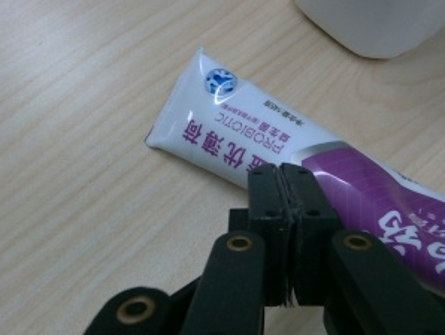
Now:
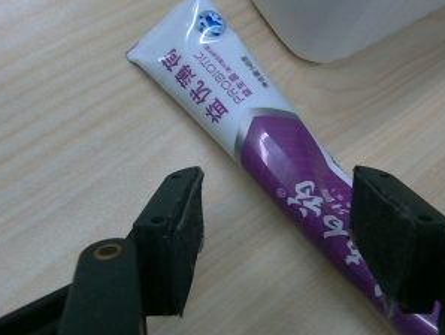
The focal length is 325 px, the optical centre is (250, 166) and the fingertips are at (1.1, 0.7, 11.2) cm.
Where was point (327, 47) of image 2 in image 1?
[393, 41]
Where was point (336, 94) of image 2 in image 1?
[413, 87]
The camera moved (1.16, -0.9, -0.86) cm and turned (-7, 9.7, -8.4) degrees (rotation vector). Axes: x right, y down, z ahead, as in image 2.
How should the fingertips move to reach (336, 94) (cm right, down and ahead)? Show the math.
Same point in image 1: (413, 87)
Lens distortion: small
Without the rotation = (413, 87) rotated by (7, -9.7, 8.4) degrees = (365, 71)
Parallax in x = 365 - 336 = 29 px
Pixels from centre = 365 - 250 = 115 px
Depth = (focal length * move right - pixels from centre * move ahead) / parallax = (325 * 1.16 - 115 * (-0.86)) / 29 = (377 - (-98.9)) / 29 = 475.9 / 29 = 16.4 cm
Right of the camera = (x - centre x) * depth / focal length = (336 - 250) * 16.4 / 325 = 4.3 cm
Down from the camera = (y - centre y) * depth / focal length = (94 - 166) * 16.4 / 325 = -3.6 cm
From the fingertips = (right, down, depth) - fingertips = (4.3, -3.6, 16.4) - (1.1, 0.7, 11.2) = (3.2, -4.3, 5.2) cm
Would closing now pinch that exact spot? no
